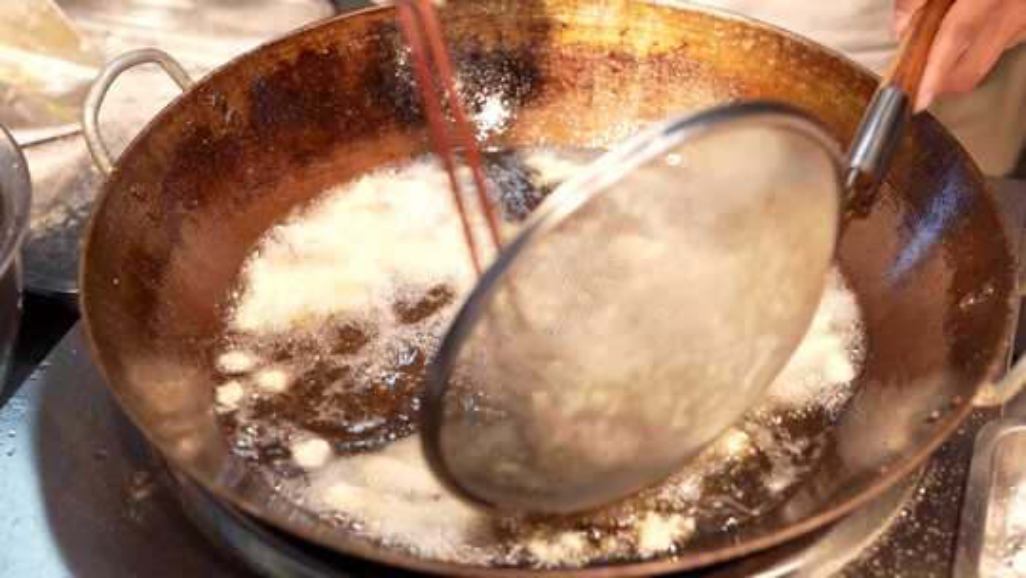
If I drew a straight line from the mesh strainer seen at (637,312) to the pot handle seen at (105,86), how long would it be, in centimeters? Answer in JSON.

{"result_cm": 35.7}

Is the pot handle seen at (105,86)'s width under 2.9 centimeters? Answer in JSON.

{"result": false}

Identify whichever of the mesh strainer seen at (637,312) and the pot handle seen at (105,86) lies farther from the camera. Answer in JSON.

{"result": "pot handle"}

